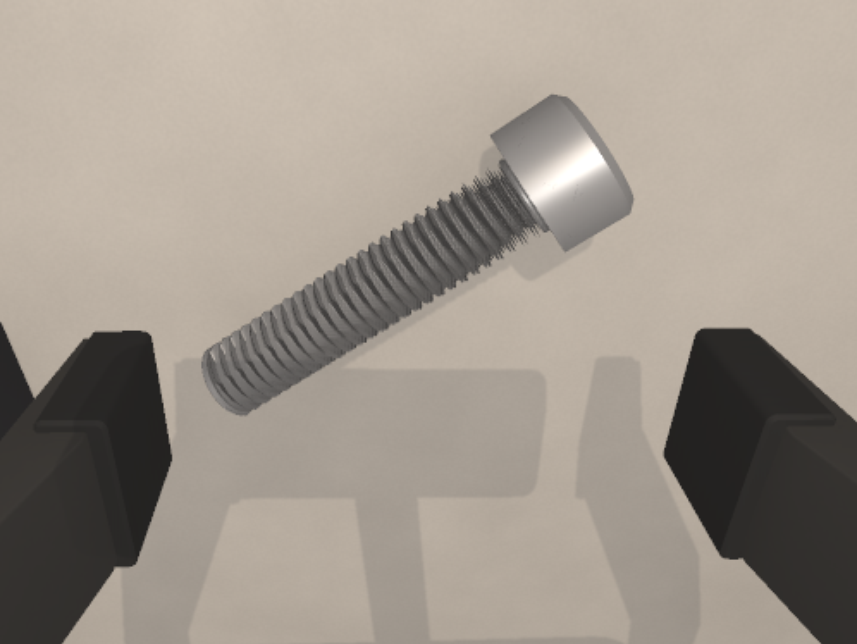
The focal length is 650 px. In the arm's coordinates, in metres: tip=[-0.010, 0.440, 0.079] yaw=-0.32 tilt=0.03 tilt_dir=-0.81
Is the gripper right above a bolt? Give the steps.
Bolt: at (429, 255)
Spot straight below the gripper: (402, 276)
Error right in the image ≈ 0.004 m
Error up in the image ≈ 0.015 m
Image right, in the arm's axes = (cos(yaw), sin(yaw)) = (cos(-0.32), sin(-0.32)) = (0.949, -0.315)
Image up, in the arm's axes = (-sin(yaw), cos(yaw)) = (0.315, 0.949)
Move = error right × image right + error up × image up = 0.004 × (0.949, -0.315) + 0.015 × (0.315, 0.949) = (0.009, 0.013) m
New position = tip + move = (-0.010, 0.440) + (0.009, 0.013) = (-0.001, 0.453) m
Length of the move = √(0.009² + 0.013²) = 0.016 m
Lined up (within 0.02 m)? 0.016 < 0.02, so yes
